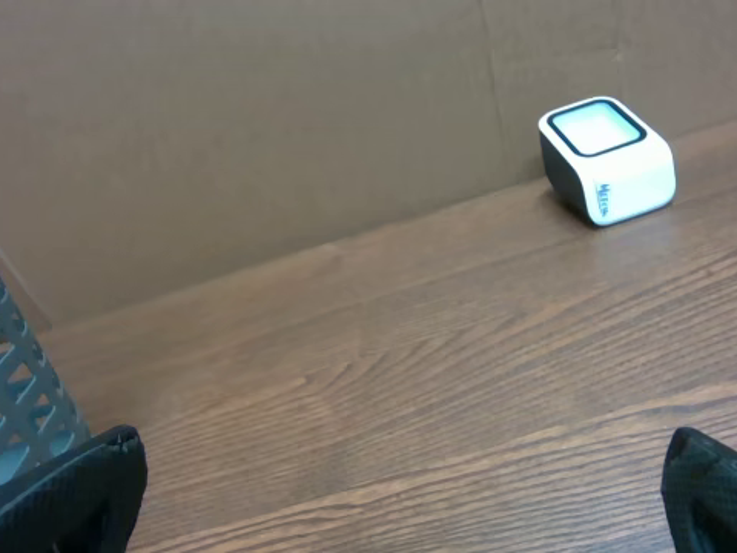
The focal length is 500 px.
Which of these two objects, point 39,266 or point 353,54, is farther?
point 39,266

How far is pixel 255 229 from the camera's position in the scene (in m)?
0.648

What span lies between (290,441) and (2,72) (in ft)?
1.727

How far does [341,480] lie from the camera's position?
310 mm

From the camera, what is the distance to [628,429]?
0.274 m

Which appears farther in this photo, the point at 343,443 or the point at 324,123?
the point at 324,123

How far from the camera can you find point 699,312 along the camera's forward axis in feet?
1.088

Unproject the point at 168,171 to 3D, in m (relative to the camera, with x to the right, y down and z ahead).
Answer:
(-0.240, -0.127, 0.614)

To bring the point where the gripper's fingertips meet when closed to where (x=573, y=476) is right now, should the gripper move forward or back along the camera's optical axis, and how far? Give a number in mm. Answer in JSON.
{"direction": "forward", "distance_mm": 166}

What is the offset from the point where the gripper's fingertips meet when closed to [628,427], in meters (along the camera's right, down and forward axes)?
(0.144, 0.052, 0.180)

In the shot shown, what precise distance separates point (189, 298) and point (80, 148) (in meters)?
0.215

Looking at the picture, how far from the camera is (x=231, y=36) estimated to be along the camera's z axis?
54.5 centimetres

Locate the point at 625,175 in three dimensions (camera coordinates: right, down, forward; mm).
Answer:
(236, -92, 443)

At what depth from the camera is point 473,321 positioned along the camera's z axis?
1.324ft

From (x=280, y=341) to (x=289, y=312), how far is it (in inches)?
1.85

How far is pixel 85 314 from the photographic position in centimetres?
69.6

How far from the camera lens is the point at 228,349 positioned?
19.28 inches

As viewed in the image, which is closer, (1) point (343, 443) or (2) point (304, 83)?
(1) point (343, 443)

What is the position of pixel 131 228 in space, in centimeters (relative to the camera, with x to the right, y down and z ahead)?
(-29.9, -6.1, 64.7)

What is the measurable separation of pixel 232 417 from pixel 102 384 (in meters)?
0.189

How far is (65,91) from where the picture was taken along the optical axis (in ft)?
1.877

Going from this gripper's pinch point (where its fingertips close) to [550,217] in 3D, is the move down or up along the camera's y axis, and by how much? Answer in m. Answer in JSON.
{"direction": "up", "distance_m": 0.096}

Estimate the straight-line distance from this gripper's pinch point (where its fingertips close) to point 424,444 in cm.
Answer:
23.1

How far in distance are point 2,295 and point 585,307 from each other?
388 mm

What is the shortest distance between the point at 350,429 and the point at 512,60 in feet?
1.457

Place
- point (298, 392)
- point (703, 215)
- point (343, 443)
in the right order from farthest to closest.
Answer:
1. point (703, 215)
2. point (298, 392)
3. point (343, 443)

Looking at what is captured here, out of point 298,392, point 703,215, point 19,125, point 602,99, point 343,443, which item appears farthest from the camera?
point 19,125
